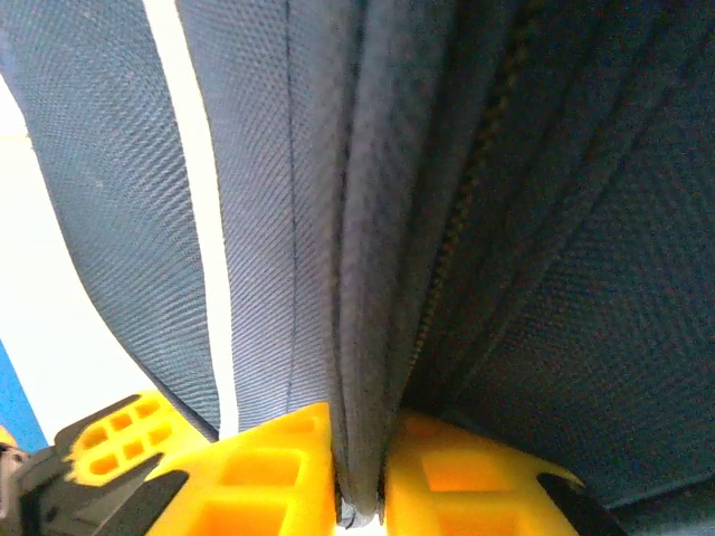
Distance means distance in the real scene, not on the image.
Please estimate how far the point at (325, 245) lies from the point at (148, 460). approx. 17.4 centimeters
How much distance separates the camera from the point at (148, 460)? approx. 18.7 centimeters
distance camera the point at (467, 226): approx. 6.2 centimeters
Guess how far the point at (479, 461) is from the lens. approx. 6.9 centimeters
